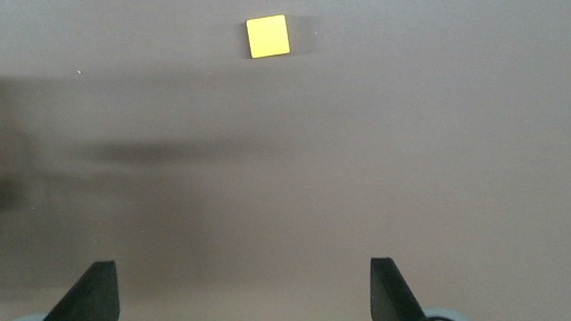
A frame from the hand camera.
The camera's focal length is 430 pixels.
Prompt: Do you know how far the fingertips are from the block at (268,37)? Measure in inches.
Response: 16.8 inches.

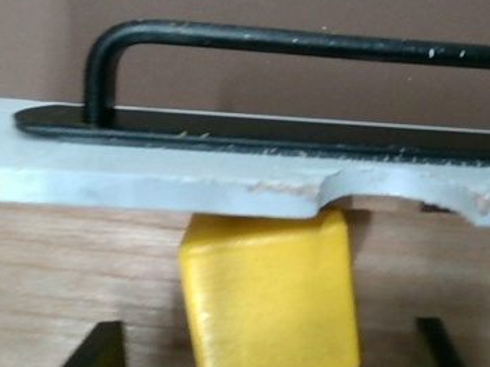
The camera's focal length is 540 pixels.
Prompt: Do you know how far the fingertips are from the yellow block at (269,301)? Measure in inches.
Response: 0.8 inches.

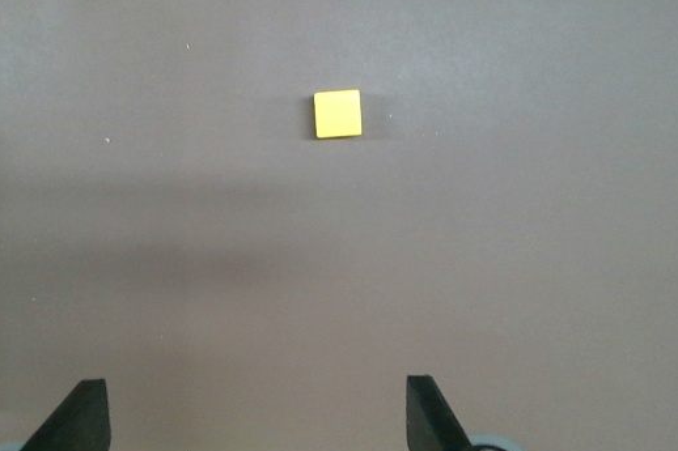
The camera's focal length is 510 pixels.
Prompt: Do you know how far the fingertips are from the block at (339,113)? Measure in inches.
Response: 17.1 inches.

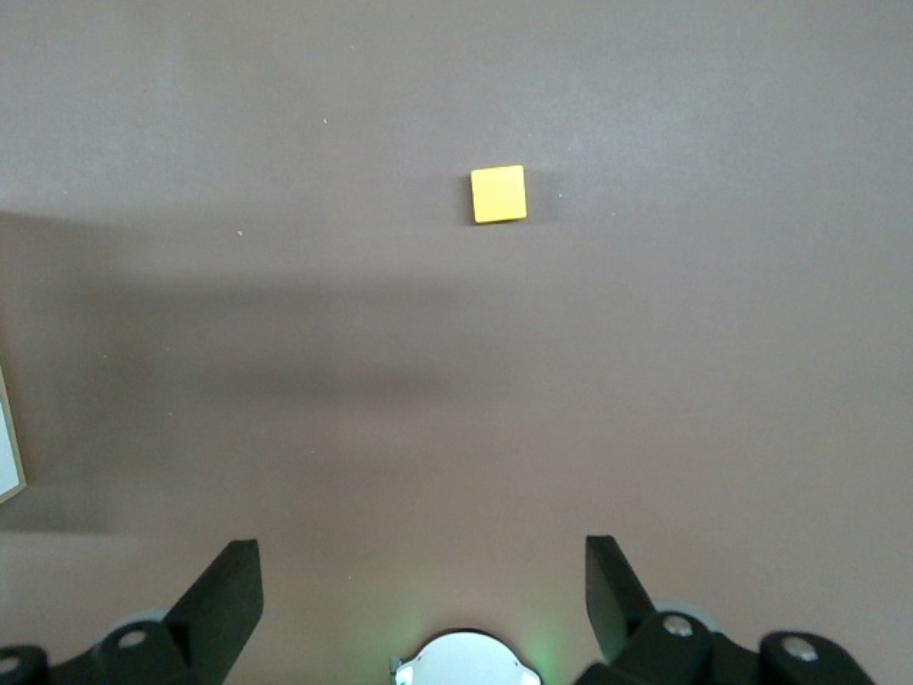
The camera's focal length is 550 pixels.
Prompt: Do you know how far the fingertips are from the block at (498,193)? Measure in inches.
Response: 16.8 inches.

